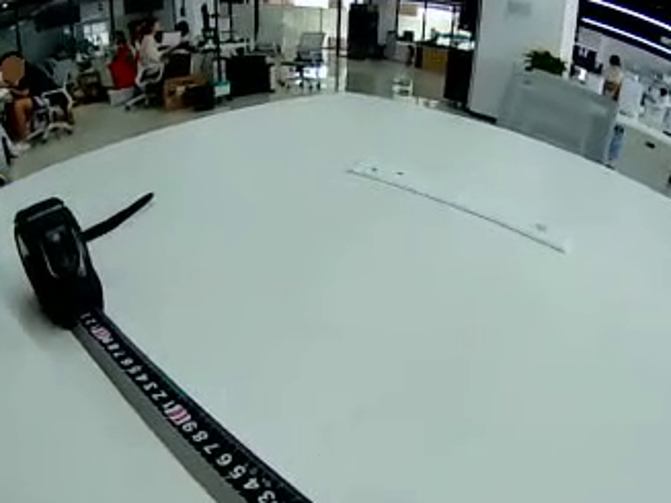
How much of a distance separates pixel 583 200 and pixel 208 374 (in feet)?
2.040

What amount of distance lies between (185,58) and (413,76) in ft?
9.940

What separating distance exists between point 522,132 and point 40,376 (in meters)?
1.670

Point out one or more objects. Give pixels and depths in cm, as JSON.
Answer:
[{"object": "case", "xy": [54, 257], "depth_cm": 26.2}]

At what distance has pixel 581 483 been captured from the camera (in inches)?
7.67

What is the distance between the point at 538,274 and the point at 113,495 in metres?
0.394

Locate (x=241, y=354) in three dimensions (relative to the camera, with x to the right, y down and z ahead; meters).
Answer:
(-0.061, 0.066, 0.269)

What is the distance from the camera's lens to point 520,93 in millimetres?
1512

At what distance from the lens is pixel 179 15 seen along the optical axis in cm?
529.4

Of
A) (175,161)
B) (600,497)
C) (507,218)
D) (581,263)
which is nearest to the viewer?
(600,497)

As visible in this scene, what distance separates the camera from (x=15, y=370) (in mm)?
235

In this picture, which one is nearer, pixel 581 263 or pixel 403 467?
pixel 403 467

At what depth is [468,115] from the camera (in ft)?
16.645

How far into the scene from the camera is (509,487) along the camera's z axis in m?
0.193

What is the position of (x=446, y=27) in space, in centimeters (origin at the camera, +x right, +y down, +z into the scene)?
(160.0, -322.8, 545.5)

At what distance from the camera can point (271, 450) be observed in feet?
0.678

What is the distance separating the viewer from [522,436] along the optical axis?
224 millimetres

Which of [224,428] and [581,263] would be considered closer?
[224,428]
